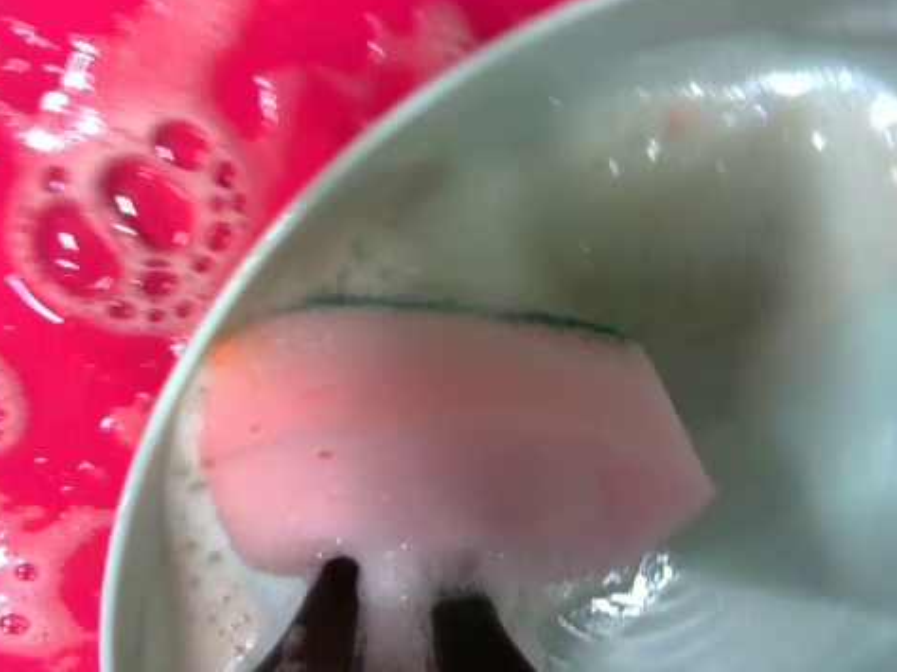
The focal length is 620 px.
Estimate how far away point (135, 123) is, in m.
0.07
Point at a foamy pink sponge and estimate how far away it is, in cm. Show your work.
Location: (432, 436)
Endpoints: (454, 561), (459, 313)
Apparent size = sqrt((459 - 454)**2 + (561 - 313)**2) = 248 px
Real size ~ 3.3 cm
Distance = focal length * real size / apparent size = 620 * 3.3 / 248 = 8.2 cm
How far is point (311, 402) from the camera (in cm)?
8.0
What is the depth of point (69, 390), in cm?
8.4
